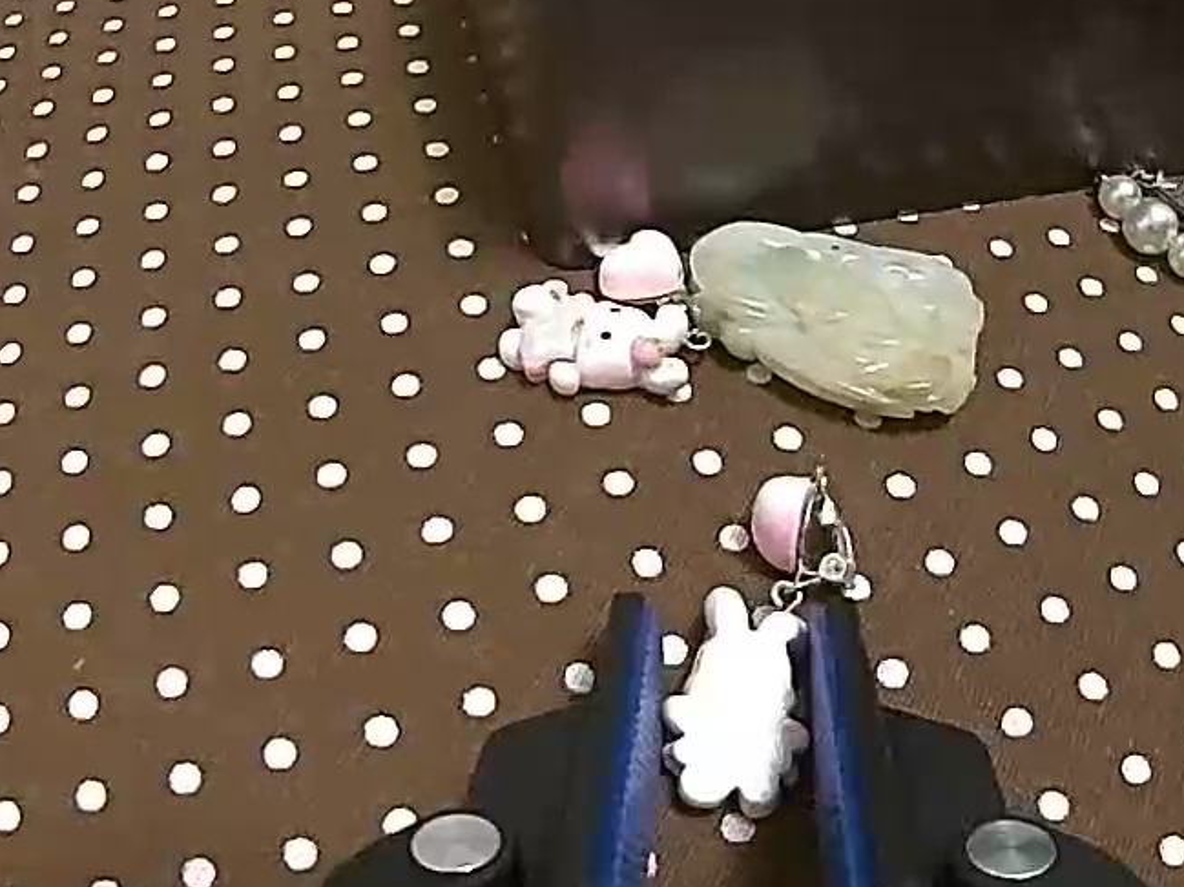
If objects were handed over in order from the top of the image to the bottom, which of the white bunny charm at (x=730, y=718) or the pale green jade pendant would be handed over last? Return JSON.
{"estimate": "the white bunny charm"}
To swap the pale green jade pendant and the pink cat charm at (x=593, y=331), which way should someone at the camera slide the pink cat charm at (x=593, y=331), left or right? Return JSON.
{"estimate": "right"}
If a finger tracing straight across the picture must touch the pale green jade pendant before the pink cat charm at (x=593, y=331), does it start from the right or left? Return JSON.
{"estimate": "right"}
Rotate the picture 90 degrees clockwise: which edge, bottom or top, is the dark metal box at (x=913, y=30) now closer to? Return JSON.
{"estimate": "bottom"}
